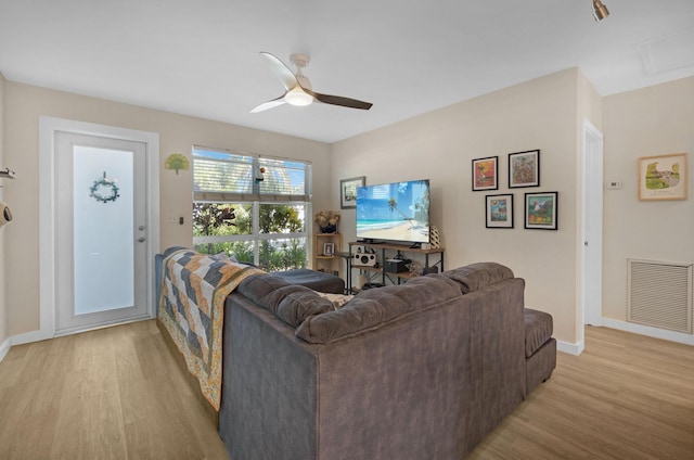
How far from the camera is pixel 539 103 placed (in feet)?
9.39

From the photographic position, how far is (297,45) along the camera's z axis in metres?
2.28

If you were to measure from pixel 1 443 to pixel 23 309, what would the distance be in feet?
5.93

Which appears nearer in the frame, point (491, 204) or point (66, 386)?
point (66, 386)

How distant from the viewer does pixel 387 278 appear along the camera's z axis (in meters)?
4.30

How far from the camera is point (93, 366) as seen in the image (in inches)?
98.3

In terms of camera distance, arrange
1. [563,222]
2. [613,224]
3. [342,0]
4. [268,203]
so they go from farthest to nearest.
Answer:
[268,203] → [613,224] → [563,222] → [342,0]

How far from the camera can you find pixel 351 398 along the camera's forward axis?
99 cm

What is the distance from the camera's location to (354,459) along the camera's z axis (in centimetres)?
101

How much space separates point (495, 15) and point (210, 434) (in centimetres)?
299

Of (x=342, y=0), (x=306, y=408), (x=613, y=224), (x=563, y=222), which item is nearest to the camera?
(x=306, y=408)

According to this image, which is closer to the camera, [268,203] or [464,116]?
[464,116]

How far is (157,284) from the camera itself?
3.22m

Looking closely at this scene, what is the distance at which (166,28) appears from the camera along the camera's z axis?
207 cm

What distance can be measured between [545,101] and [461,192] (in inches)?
44.2

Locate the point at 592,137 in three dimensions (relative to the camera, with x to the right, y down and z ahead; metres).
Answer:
(2.44, -0.92, 3.10)

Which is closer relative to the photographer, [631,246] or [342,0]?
[342,0]

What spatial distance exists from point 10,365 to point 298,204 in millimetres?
3464

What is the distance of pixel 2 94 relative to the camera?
2750mm

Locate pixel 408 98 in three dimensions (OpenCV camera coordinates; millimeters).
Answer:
(654, -1406, 3338)

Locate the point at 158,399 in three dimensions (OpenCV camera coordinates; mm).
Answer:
(-1225, 1105, 2037)

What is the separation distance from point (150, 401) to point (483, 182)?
11.1 feet

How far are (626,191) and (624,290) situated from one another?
100cm
